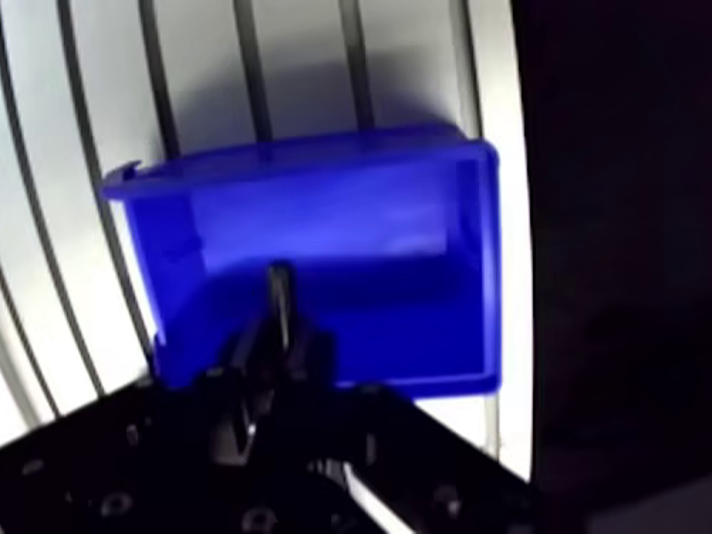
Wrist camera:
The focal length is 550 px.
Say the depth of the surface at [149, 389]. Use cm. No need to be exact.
approximately 13 centimetres
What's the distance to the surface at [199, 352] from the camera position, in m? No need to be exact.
approximately 0.26 metres
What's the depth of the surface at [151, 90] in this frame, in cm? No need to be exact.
approximately 25 centimetres
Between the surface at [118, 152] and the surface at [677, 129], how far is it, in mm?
approximately 1208 millimetres
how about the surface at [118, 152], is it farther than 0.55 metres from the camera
no
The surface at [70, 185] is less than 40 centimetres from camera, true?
yes
